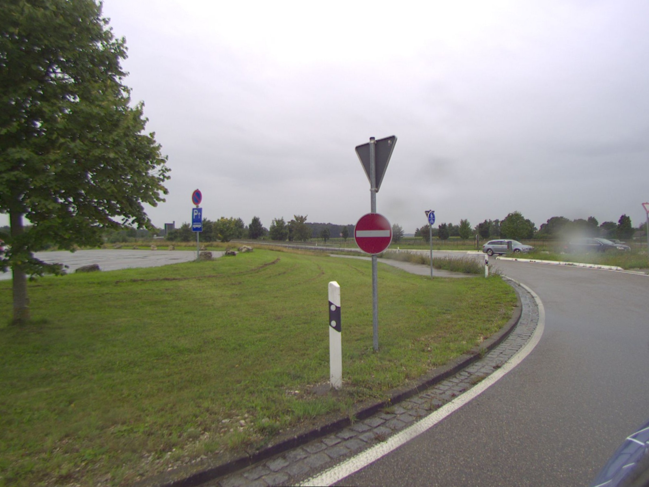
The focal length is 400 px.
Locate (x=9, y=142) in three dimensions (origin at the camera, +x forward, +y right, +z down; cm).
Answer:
(561, -446, -137)

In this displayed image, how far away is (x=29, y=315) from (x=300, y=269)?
36.9 ft

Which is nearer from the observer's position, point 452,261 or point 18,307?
point 18,307

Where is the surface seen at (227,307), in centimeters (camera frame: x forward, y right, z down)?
(863, -209, 132)

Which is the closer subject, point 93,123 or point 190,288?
point 93,123

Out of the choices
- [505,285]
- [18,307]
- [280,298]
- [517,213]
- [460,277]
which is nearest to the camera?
[18,307]

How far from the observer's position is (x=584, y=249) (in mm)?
29072

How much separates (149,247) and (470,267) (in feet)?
161

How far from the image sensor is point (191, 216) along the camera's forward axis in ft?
50.5

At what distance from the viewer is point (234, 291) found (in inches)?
415

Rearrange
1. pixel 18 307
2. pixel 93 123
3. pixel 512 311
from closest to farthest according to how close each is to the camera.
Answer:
pixel 93 123 < pixel 18 307 < pixel 512 311

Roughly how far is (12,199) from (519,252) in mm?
35194

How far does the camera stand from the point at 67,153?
5.20 m

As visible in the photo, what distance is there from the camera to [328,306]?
31.2 feet

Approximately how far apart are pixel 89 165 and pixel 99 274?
6136 mm

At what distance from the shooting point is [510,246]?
34.2 metres

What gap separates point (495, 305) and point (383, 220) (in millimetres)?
5685

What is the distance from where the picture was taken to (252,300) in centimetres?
962

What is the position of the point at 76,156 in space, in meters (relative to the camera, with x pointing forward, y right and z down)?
(5.36, -3.36, -1.13)

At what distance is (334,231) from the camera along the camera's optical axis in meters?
5.95

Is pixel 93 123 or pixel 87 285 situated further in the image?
pixel 87 285

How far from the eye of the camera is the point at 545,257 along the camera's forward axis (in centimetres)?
2884

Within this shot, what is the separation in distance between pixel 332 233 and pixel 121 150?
3.09 metres
